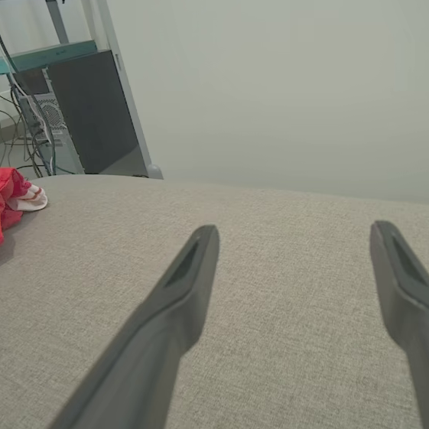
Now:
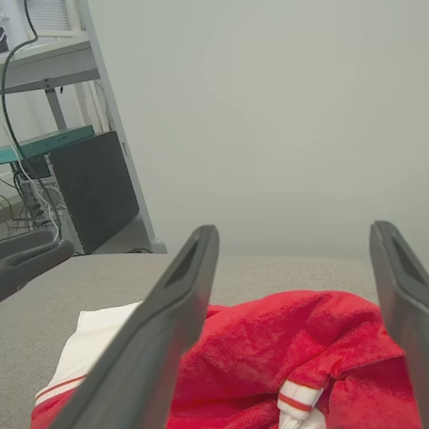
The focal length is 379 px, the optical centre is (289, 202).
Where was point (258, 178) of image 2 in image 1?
[262, 103]
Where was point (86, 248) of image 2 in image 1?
[89, 170]
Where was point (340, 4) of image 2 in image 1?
out of view
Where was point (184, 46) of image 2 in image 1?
out of view
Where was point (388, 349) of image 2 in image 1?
hidden
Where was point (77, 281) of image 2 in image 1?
[48, 200]
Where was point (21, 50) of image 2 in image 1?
out of view
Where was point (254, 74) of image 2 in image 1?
out of view
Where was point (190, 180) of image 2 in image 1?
[187, 102]
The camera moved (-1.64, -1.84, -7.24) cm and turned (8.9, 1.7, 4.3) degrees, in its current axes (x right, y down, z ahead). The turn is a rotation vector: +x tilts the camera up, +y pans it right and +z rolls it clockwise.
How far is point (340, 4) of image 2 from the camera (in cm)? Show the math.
Same point in image 1: out of view, so can't triangulate
Depth: about 64.3 cm
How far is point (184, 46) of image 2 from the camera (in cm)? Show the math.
Same point in image 1: out of view, so can't triangulate
Depth: about 77.2 cm
